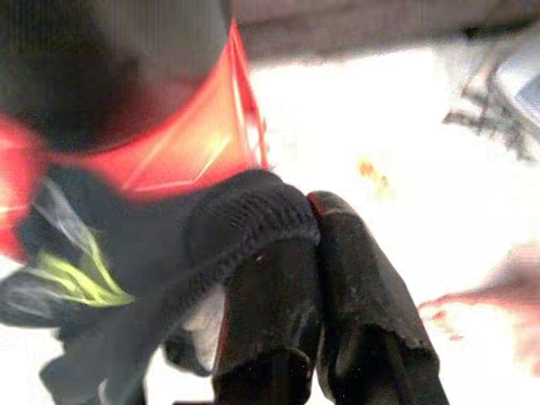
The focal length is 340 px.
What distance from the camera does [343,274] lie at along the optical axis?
0.200ft

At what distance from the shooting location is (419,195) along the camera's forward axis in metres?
0.71

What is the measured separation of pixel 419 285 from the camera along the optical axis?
66.5 centimetres

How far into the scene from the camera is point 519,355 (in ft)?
2.00

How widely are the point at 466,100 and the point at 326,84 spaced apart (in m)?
0.31

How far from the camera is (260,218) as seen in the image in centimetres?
6.7

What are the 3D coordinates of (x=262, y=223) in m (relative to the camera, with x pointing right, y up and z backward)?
(-0.002, -0.005, -0.066)

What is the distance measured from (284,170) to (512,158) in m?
0.48

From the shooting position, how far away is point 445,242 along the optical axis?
68.4 cm

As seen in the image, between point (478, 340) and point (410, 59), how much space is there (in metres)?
0.61

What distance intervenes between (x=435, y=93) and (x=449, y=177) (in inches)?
7.92

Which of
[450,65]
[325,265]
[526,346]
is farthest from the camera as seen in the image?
[450,65]

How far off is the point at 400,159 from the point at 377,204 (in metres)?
0.11

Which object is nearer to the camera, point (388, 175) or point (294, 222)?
point (294, 222)

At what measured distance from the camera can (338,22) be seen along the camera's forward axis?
59.4 centimetres

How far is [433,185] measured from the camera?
717mm

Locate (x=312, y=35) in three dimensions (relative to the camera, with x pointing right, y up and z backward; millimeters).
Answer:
(78, 303, -637)

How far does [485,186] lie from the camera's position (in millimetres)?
707

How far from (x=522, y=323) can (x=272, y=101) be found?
0.66 metres

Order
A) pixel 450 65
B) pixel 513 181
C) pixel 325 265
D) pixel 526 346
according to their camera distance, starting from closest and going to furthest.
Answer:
pixel 325 265, pixel 526 346, pixel 513 181, pixel 450 65

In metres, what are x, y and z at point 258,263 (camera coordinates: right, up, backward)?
(-0.002, -0.012, -0.062)

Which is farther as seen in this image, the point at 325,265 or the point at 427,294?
the point at 427,294

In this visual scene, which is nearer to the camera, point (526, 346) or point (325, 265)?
point (325, 265)
